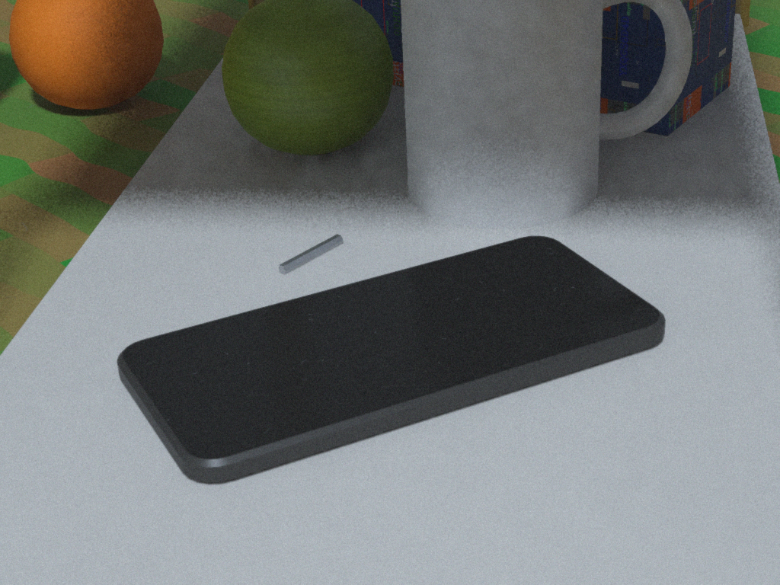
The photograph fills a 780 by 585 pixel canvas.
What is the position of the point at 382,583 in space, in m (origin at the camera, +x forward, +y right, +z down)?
(0.353, -0.002, 0.072)

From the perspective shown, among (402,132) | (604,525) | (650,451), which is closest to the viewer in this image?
(604,525)

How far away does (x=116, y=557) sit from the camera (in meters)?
0.37

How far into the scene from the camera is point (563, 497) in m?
0.38

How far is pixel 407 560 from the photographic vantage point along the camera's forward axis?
36.1 centimetres

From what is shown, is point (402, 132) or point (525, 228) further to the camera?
point (402, 132)

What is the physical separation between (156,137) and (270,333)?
0.729 ft

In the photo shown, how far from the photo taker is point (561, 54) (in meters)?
0.50

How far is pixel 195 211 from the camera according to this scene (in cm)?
55.4

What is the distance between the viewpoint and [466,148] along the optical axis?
0.52 metres

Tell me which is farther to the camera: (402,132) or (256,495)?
(402,132)

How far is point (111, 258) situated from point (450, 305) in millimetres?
136

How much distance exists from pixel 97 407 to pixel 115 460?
0.03 metres

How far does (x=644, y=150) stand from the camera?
0.59 m

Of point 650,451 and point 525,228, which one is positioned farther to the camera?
point 525,228

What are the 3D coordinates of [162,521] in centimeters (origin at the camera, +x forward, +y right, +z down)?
(38.0, -6.0, 6.1)

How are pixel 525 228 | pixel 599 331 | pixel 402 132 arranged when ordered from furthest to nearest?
pixel 402 132 > pixel 525 228 > pixel 599 331

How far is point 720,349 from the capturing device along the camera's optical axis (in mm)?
446

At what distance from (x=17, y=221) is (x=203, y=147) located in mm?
87

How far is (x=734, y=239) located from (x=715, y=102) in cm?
13.8

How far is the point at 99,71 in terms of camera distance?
64.6 centimetres

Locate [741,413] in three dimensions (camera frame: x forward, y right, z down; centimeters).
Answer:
(41.3, 10.1, 3.5)

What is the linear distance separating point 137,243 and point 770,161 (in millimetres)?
252
